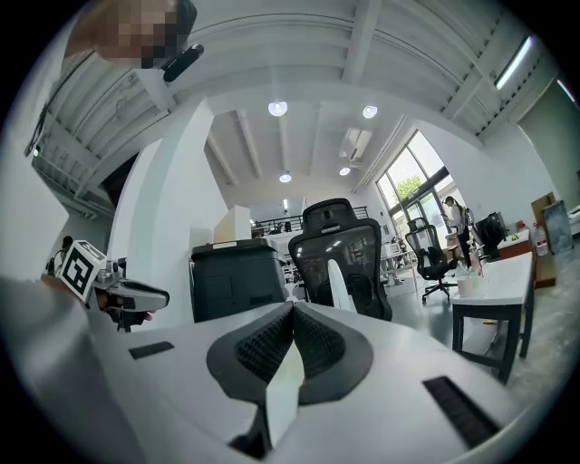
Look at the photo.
Seen from the camera, pixel [265, 148] lies at a depth of 5.51 m.
The picture puts pixel [294, 140] at a depth of 5.14 m.
The 3D distance between pixel [389, 143] and pixel [274, 178] comes to 5.65 m.
From the camera's viewpoint, the farther of pixel [235, 134] and pixel [298, 207] is pixel [298, 207].
The distance from pixel [201, 151] to pixel [294, 140] is 5.50 m.
